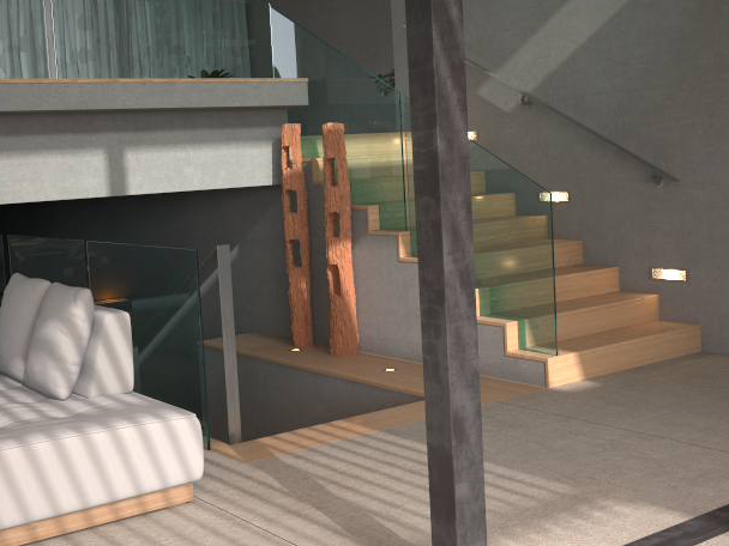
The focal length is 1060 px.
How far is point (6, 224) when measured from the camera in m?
13.4

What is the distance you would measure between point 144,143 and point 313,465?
10.8ft

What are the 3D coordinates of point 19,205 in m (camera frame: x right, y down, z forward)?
(-4.25, -0.84, 12.92)

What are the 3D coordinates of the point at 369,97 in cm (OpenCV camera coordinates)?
(4, -121, 727)

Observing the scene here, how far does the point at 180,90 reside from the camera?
7.08m

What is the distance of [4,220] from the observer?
13447 millimetres

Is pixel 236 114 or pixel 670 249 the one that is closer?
pixel 670 249

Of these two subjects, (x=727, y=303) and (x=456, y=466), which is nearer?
(x=456, y=466)

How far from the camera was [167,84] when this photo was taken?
7.02 m

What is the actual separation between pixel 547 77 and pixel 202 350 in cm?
383

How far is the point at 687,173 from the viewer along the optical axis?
6.87m

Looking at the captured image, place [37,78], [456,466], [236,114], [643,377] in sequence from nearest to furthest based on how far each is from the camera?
[456,466]
[643,377]
[37,78]
[236,114]

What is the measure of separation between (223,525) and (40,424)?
0.81 meters

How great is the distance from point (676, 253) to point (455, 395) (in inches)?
166

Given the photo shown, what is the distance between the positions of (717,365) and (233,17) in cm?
404

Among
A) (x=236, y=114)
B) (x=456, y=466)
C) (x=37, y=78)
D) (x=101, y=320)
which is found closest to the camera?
(x=456, y=466)

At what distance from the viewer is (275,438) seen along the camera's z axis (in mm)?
5297

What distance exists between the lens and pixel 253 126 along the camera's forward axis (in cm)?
778

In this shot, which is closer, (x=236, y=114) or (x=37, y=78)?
(x=37, y=78)

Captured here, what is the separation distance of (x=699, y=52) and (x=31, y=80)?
418 centimetres

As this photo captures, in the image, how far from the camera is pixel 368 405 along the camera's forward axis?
6586 mm

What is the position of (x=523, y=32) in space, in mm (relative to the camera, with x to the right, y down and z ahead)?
(1181, -1790, 7861)

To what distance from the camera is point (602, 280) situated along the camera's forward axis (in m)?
7.30
